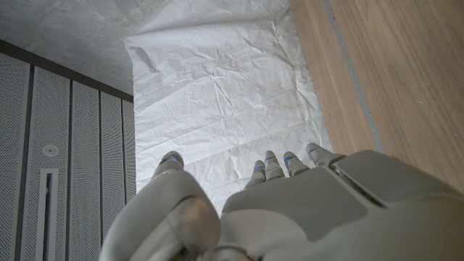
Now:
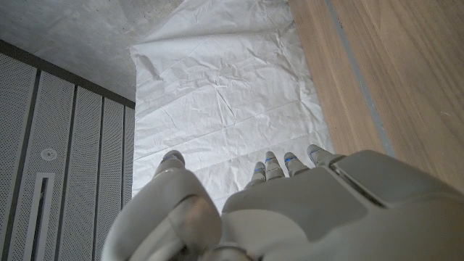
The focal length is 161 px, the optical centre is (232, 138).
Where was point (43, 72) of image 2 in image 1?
[36, 67]
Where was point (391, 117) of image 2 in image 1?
[377, 105]
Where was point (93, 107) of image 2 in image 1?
[90, 102]
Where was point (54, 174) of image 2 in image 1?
[57, 169]
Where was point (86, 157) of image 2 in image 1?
[87, 152]
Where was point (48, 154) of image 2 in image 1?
[50, 150]
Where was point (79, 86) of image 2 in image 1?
[74, 81]
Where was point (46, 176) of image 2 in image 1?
[50, 172]
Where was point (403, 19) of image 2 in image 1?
[386, 15]
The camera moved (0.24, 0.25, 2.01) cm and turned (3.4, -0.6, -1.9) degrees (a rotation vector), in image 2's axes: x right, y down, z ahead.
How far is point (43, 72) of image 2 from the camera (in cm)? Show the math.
In image 1: (36, 67)
Lens distortion: small, but non-square pixels can throw off triangulation
Depth: about 108.3 cm
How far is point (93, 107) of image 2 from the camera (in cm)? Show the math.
In image 1: (90, 102)
Lens distortion: small
Corrected for the turn = (90, 102) rotated by (-3.4, 0.6, 1.9) degrees = (96, 108)
Disparity in x = 96 - 93 = 3 px, too small to triangulate
Depth: about 130.3 cm
